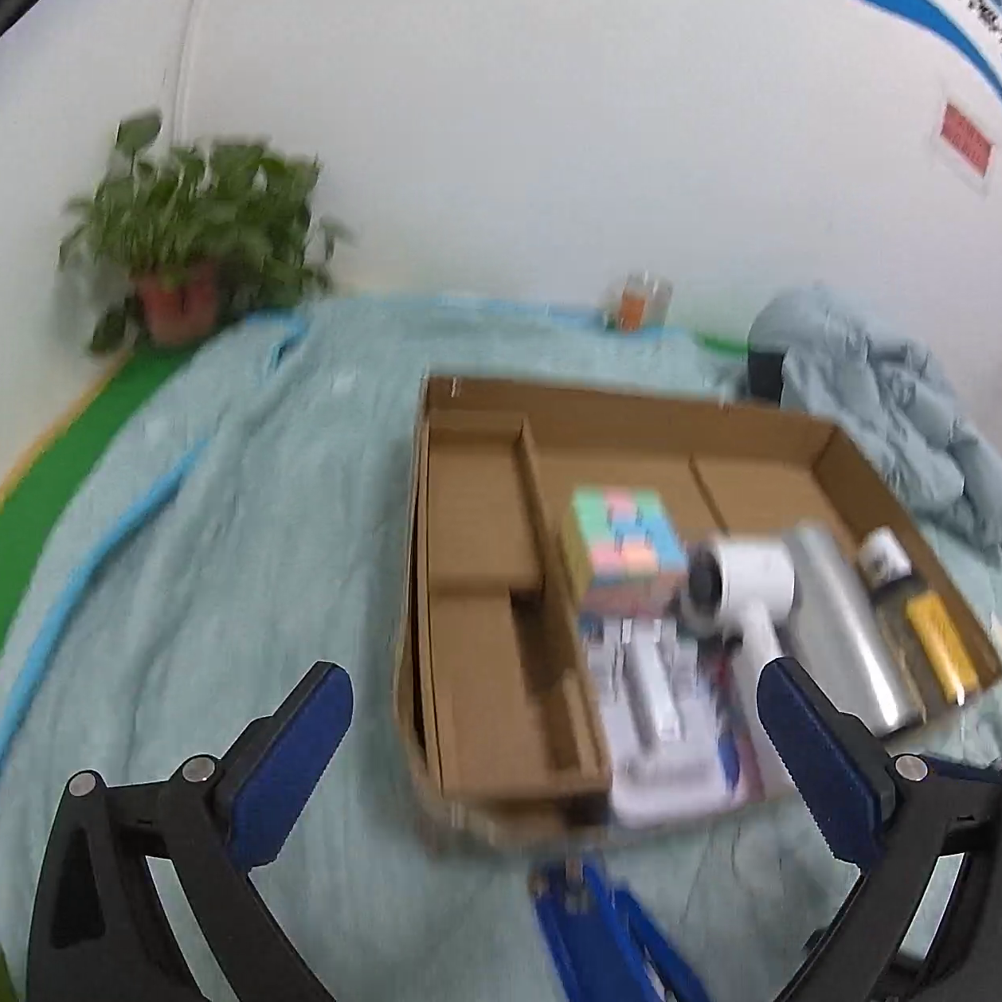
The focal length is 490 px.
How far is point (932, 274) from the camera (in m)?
0.838
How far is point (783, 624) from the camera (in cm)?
28.1
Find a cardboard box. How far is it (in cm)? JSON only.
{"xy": [492, 687], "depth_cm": 25.2}
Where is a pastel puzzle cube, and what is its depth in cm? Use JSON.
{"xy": [620, 543], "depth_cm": 26.2}
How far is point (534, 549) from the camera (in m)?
0.310
